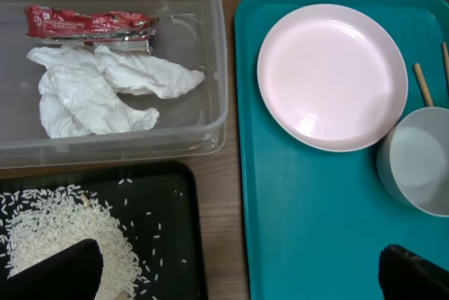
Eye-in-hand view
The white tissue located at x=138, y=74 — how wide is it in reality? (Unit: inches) around 1.6 in
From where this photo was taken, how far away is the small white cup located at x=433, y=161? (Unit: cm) around 36.2 cm
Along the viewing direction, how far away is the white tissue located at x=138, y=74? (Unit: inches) around 11.7 in
